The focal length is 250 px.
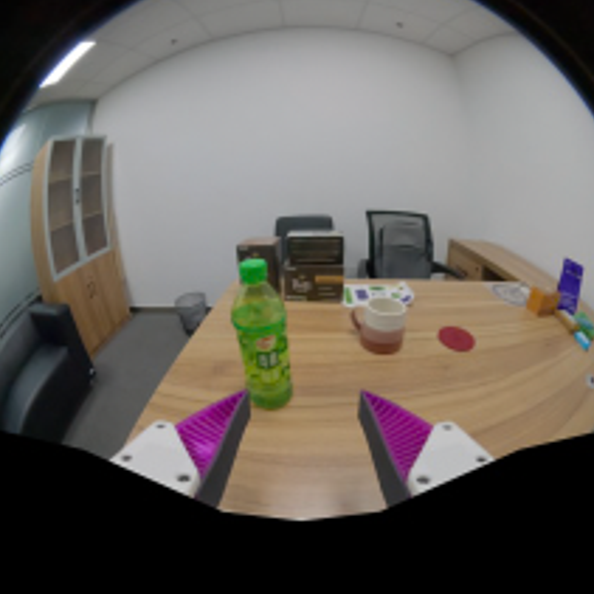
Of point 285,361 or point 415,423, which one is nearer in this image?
point 415,423

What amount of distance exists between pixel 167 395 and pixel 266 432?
17.7 centimetres

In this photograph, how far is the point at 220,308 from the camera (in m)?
0.606

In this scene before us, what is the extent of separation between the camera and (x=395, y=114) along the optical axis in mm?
1283

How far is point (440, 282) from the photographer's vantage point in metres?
0.697

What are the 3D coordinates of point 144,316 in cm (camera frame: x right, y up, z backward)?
(-153.9, -19.8, -214.0)

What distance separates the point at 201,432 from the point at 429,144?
2006mm

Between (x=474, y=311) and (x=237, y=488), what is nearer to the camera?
(x=237, y=488)

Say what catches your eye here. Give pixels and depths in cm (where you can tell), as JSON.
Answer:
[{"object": "wooden table", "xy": [409, 378], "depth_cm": 34.8}, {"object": "mug", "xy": [384, 322], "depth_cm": 38.8}, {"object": "red round coaster", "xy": [460, 342], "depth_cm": 41.1}, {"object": "brown box", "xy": [313, 266], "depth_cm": 56.8}, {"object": "purple box", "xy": [572, 285]}, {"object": "wooden cabinet", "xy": [80, 232]}]

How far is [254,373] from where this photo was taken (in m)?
0.289

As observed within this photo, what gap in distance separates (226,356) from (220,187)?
1562mm

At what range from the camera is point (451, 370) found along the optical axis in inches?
13.73

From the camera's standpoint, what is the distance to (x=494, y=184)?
136.4 cm

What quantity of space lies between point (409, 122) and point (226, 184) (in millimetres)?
1436

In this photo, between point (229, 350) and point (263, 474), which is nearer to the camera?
point (263, 474)

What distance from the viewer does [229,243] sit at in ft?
5.921

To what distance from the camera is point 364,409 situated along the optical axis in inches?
4.95

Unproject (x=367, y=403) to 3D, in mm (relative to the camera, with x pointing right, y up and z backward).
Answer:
(38, -59, -123)
